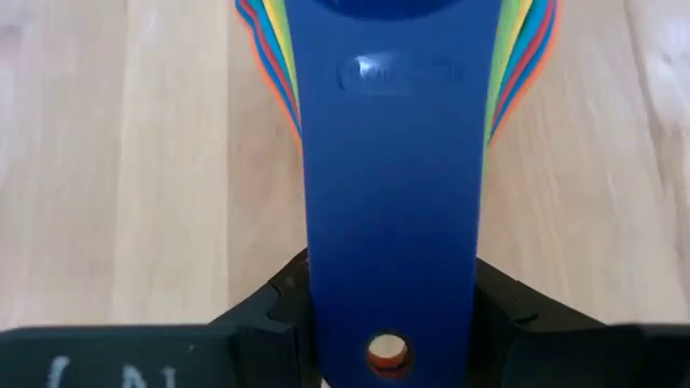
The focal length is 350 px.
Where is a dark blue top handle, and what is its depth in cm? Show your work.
Location: (394, 63)
Opposite edges: (306, 194), (479, 194)
Apparent size = 479 - 306 = 173 px
Actual size ≈ 3.2 cm
Depth = focal length * actual size / apparent size = 350 * 3.2 / 173 = 6.5 cm
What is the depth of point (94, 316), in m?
0.140
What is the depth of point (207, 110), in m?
0.157
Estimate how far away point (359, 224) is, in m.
0.066
